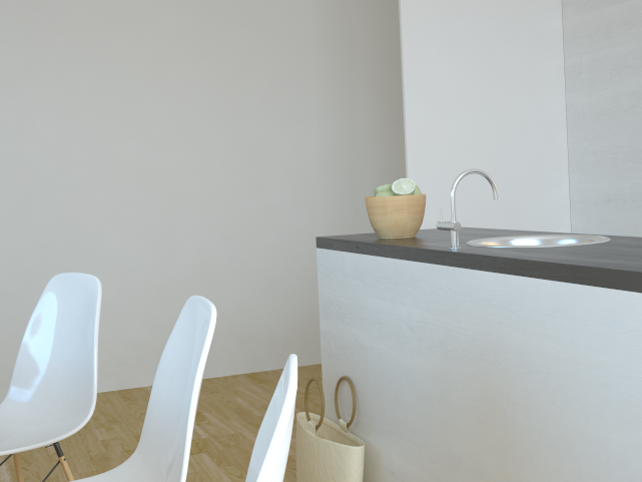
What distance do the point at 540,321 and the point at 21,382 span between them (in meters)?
1.68

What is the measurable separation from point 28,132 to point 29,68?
14.1 inches

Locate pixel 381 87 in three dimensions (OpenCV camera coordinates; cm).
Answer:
(39, -100, 575)

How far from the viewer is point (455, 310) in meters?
2.32

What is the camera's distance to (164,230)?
17.3 feet

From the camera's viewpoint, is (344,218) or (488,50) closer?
(488,50)

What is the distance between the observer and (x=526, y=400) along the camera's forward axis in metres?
2.05

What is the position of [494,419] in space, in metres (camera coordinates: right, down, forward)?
(0.42, 0.44, 2.19)

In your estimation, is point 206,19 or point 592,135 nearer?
point 592,135

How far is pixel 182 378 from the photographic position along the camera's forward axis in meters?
2.05

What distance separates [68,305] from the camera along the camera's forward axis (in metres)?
2.79

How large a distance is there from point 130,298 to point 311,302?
3.72 feet

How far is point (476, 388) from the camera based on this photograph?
2254 mm

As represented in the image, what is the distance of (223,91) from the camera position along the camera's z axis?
5361 millimetres

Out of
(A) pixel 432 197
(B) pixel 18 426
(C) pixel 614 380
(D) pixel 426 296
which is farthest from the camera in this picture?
(A) pixel 432 197

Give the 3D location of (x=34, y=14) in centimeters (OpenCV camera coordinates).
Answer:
(-160, -127, 494)

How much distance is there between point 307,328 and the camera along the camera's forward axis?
563 centimetres

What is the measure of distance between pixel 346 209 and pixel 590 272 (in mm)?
3921

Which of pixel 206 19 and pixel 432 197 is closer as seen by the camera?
pixel 432 197

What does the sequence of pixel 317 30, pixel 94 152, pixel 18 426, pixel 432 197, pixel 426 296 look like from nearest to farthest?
pixel 426 296 → pixel 18 426 → pixel 432 197 → pixel 94 152 → pixel 317 30

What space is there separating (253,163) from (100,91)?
39.5 inches

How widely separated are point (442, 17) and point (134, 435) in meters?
2.51

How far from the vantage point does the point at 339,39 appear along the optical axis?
562 centimetres
